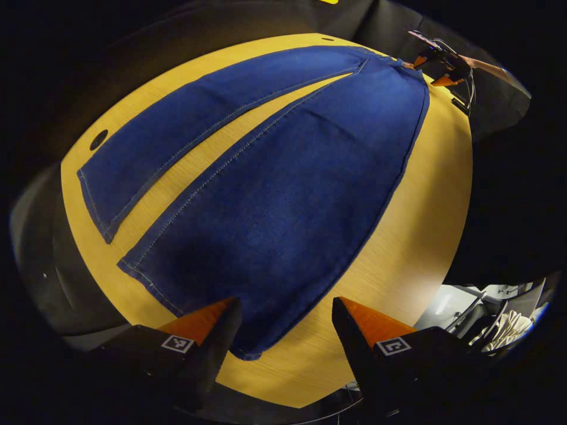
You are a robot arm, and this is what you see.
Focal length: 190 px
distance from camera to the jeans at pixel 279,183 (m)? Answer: In camera coordinates, the jeans at pixel 279,183 has a depth of 0.179 metres.
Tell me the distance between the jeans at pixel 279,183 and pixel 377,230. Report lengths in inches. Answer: A straight line from the jeans at pixel 279,183 to pixel 377,230 would be 4.6 inches long.
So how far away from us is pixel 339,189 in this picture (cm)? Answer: The distance from the camera to pixel 339,189 is 18.5 centimetres.
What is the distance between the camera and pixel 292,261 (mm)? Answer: Looking through the camera, pixel 292,261 is about 165 millimetres away.
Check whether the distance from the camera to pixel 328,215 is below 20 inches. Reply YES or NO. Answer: YES.
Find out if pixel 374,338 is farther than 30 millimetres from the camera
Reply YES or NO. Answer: YES.
